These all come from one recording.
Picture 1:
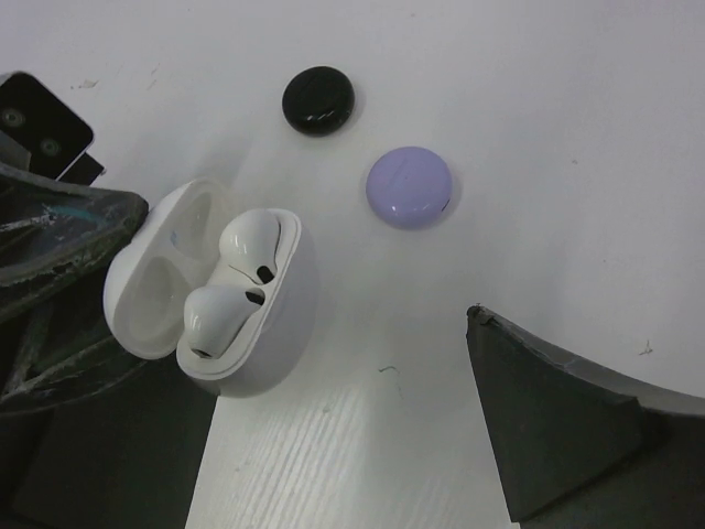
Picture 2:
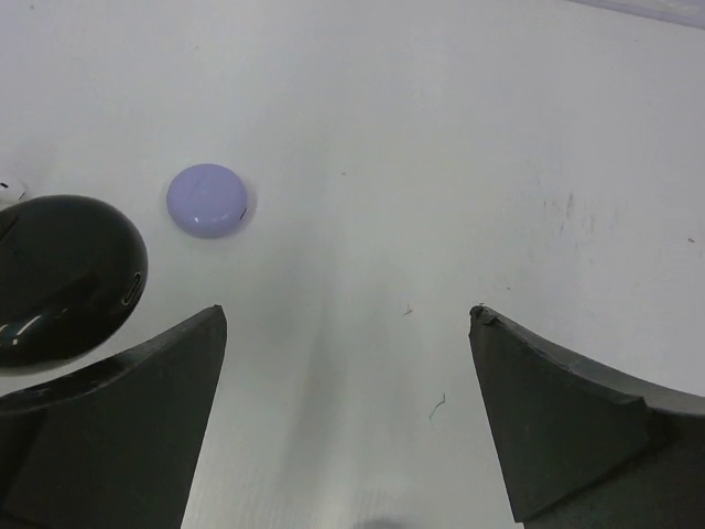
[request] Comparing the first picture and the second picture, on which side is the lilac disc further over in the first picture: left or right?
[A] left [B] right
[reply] B
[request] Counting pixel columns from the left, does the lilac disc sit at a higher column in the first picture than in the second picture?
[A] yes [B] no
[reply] A
